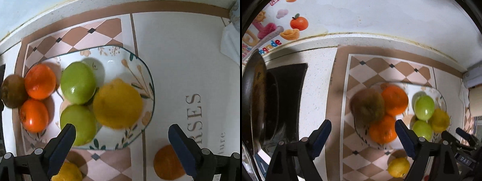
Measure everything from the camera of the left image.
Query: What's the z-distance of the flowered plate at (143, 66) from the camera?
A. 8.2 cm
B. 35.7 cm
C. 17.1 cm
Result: C. 17.1 cm
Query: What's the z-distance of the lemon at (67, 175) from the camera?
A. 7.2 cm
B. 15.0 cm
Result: B. 15.0 cm
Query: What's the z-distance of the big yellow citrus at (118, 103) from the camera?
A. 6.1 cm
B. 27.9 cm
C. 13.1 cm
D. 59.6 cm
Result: C. 13.1 cm
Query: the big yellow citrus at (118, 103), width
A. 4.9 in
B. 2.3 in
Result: B. 2.3 in
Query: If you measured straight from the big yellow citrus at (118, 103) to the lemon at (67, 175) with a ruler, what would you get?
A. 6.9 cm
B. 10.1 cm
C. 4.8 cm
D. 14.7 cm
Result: D. 14.7 cm
